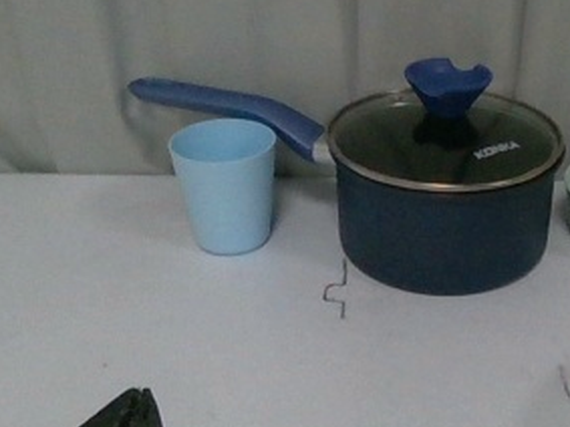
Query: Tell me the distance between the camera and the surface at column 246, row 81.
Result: It's roughly 64.5 centimetres from the lens.
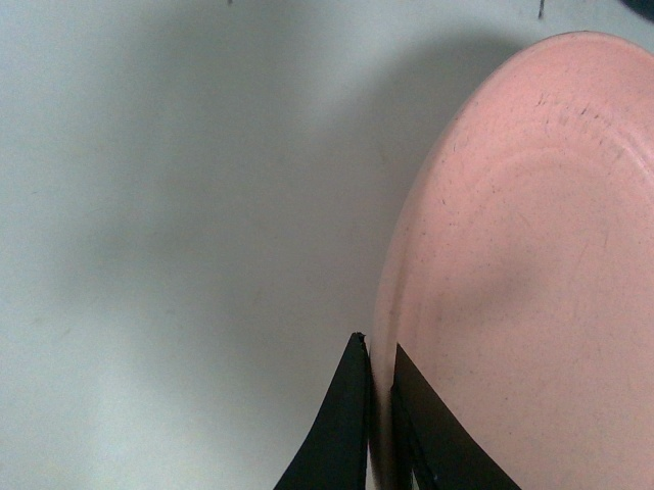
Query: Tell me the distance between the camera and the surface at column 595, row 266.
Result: It's roughly 15.7 centimetres from the lens.
